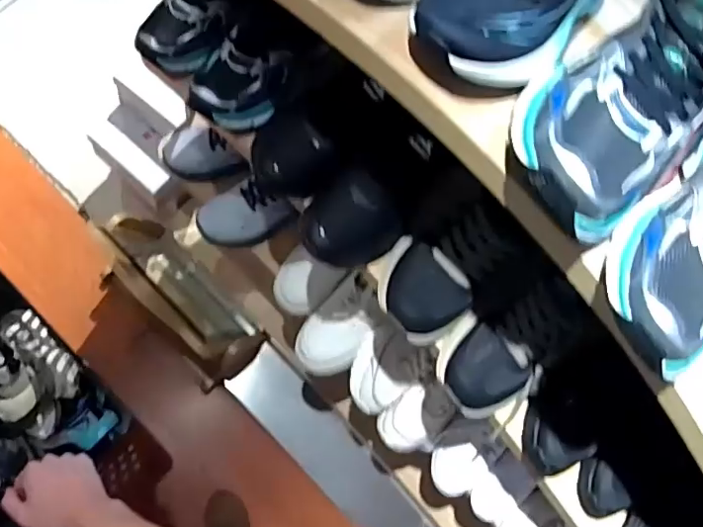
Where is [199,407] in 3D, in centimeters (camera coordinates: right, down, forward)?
(-32.8, 31.9, 128.3)

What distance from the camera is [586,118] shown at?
0.36 m

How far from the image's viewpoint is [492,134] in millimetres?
423

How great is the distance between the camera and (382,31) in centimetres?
43.2

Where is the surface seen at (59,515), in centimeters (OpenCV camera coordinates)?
(-25.1, 22.9, 46.5)

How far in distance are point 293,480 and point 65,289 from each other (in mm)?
664

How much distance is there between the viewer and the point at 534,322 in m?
0.62

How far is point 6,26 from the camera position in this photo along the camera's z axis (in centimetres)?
139.9

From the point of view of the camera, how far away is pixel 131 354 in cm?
129.9

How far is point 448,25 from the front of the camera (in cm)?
37.7

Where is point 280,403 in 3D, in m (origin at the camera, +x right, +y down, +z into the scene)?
(-0.151, 0.303, 1.300)

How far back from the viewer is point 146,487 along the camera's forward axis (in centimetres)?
120.9

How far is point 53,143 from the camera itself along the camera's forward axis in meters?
1.32
